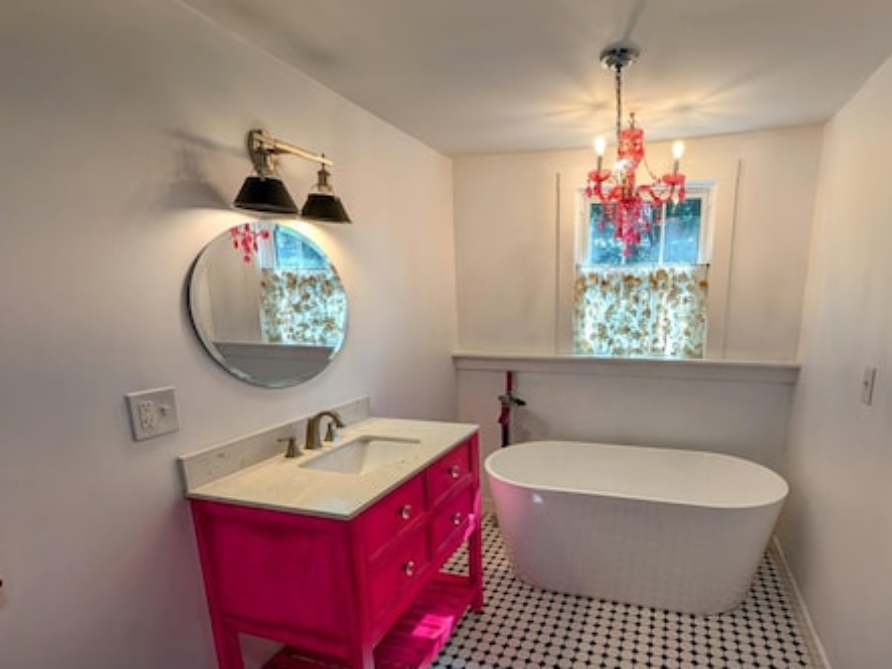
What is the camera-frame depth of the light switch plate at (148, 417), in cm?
131.2
